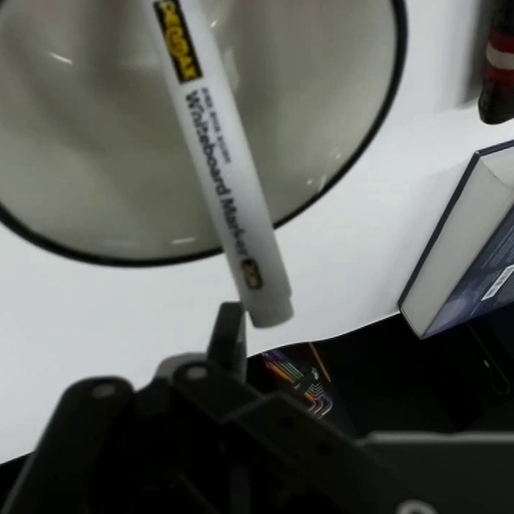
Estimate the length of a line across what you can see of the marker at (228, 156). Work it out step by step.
Real size: about 1.4 cm
Edges: (195, 167), (249, 150)
Size in the image = sqrt((249 - 195)^2 + (167 - 150)^2) = 57 px
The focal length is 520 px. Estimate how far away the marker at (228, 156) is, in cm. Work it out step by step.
Depth = focal length * real size / size in the image = 520 * 1.4 / 57 = 12.8 cm
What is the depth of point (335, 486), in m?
0.075
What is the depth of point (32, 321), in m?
0.286
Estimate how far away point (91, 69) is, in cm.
16.6
